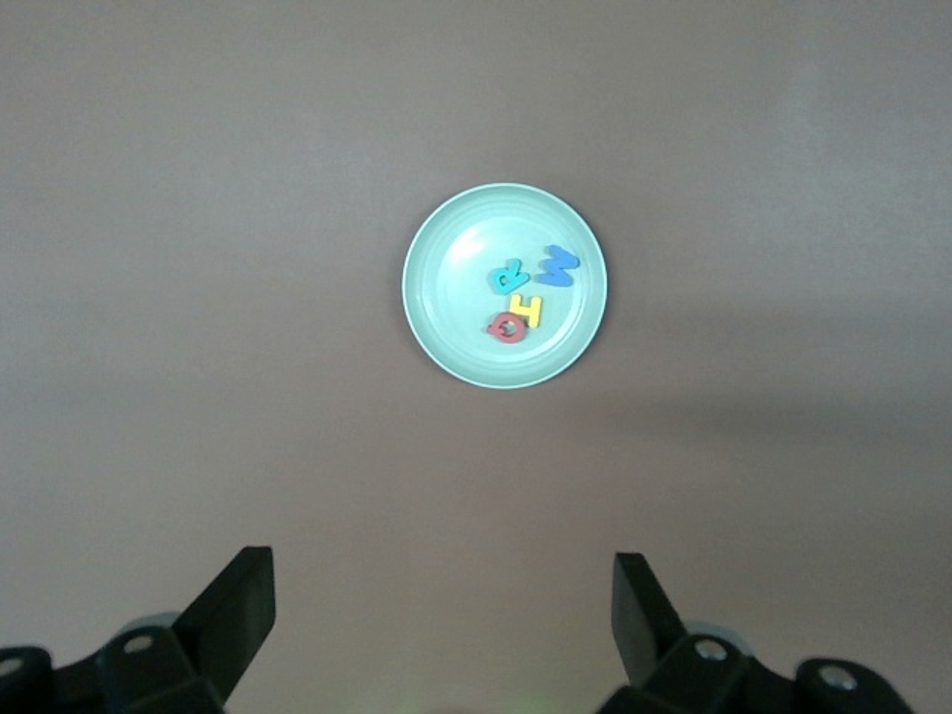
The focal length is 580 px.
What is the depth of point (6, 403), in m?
0.649
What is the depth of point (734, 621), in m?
0.636
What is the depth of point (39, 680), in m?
0.096
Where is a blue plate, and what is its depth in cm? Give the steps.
Position in the image: (503, 268)
Endpoints: (402, 285), (606, 285)
Size in pixels = 606 - 402 = 204 px
True size ≈ 19.9 cm
Distance = focal length × true size / size in pixels = 580 × 19.9 / 204 = 56.6 cm
